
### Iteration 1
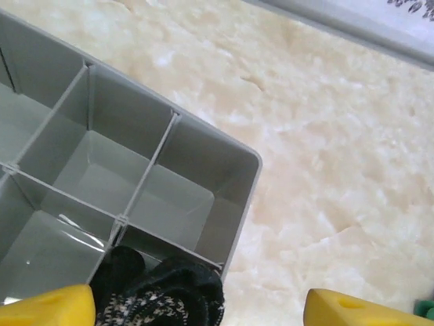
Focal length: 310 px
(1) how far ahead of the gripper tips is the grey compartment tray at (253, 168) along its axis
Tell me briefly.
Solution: 0.118 m more.

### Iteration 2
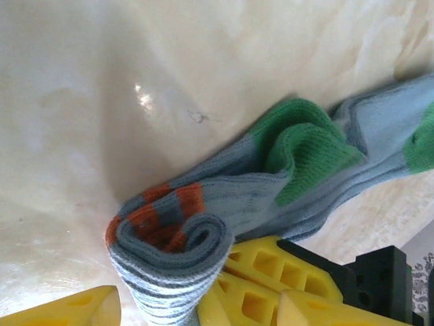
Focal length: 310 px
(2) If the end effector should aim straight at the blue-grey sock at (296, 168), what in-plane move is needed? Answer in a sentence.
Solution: Go 0.038 m to the right and 0.026 m up.

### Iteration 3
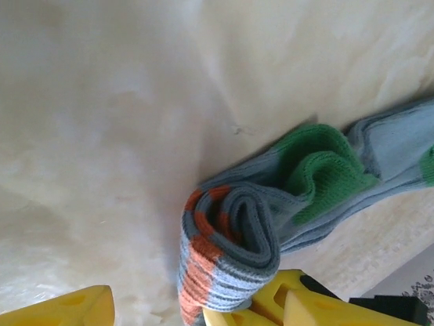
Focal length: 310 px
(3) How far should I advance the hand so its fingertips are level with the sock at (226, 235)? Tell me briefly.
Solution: Around 0.021 m forward.
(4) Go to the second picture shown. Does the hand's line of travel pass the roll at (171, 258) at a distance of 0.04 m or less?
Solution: Yes.
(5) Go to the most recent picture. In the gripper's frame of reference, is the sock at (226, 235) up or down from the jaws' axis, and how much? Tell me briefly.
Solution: 0.010 m up.
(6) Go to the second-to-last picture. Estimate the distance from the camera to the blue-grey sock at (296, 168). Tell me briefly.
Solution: Maybe 0.122 m.
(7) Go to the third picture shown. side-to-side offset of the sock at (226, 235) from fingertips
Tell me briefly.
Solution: Around 0.009 m to the right.
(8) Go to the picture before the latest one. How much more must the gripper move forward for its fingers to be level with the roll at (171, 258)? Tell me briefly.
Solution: Looks like 0.005 m.
